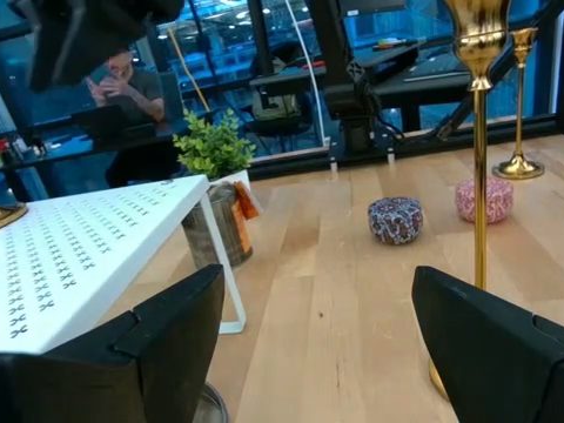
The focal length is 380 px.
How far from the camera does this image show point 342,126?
0.744 m

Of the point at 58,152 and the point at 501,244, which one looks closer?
the point at 501,244

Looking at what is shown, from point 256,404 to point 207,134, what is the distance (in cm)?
40.7

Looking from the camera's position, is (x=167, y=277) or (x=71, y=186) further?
(x=71, y=186)

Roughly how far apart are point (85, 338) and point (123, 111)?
2.493m

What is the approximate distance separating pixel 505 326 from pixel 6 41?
14.838 feet

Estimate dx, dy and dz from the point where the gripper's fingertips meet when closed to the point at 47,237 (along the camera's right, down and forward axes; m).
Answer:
(-0.168, -0.002, 0.145)

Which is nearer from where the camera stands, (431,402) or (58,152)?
(431,402)

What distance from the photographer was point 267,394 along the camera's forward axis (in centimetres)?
29.5

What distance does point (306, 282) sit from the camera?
423 mm

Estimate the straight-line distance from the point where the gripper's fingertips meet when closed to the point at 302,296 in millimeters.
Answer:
298

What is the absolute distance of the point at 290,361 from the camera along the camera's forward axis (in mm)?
322

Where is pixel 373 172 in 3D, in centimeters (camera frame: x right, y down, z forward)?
(16.6, -7.2, 69.7)

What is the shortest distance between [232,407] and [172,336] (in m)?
0.256

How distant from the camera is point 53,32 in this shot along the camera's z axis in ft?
1.082

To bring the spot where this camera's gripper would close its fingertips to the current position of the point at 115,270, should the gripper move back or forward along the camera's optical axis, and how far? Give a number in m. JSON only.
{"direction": "forward", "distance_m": 0.079}

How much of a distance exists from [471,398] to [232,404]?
25.3cm

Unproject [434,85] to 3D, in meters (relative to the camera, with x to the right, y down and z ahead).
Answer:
(0.426, -0.353, 1.063)

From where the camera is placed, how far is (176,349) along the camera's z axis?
7.2 centimetres

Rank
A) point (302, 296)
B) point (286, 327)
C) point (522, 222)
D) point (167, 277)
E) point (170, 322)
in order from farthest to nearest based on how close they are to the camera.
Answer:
point (167, 277), point (522, 222), point (302, 296), point (286, 327), point (170, 322)

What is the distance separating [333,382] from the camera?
0.293 m

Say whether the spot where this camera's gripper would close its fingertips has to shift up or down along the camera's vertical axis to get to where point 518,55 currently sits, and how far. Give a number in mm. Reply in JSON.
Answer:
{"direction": "up", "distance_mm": 231}

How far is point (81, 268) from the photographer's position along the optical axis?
19.9cm

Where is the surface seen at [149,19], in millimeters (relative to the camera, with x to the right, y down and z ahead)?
(-106, -154, 304)

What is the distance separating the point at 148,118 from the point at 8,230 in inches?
89.86

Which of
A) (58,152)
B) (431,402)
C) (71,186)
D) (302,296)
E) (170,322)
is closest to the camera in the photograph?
(170,322)

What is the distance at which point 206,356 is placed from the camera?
9.0cm
